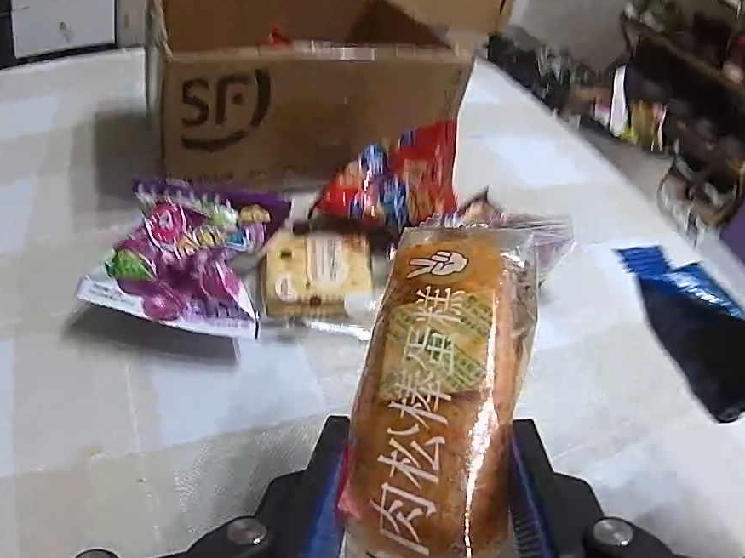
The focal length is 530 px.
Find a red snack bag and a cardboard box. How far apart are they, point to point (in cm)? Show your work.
Red snack bag: pixel (395, 187), depth ≈ 30.4 cm
Cardboard box: pixel (249, 111), depth ≈ 30.4 cm
Offset across the image ≈ 10.8 cm
Depth offset = 30.4 - 30.4 = 0.0 cm
Straight-line distance = √(offset across the image² + depth offset²) = √(10.8² + 0.0²) = 10.8 cm
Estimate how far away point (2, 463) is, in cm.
17.3
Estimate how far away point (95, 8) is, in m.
1.209
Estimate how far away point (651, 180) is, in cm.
113.2
